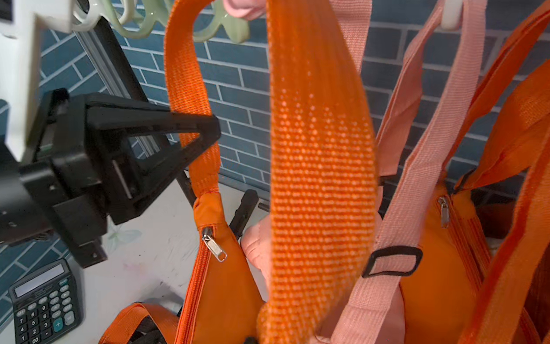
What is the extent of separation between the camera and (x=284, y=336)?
2.80 inches

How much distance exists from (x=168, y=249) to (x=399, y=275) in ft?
1.709

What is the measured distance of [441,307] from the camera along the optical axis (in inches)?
14.91

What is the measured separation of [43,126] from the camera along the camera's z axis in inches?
5.55

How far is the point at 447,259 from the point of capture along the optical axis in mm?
371

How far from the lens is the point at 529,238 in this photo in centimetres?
17.8

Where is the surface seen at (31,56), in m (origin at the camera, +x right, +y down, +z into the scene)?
(-0.108, -0.048, 0.125)

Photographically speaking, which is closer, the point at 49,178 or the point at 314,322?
the point at 314,322

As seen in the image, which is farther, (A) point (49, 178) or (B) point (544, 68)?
(B) point (544, 68)

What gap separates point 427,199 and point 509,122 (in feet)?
0.319

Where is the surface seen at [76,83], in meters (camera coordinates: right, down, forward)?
(-0.439, -0.180, 0.625)

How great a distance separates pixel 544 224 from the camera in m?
0.174

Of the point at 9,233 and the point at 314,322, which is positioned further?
the point at 9,233

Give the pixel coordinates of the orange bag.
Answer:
[221, 317]

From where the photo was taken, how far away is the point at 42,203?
0.131 meters

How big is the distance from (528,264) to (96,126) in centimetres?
25.4

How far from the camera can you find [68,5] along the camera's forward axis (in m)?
0.126

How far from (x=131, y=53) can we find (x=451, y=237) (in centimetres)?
64.2
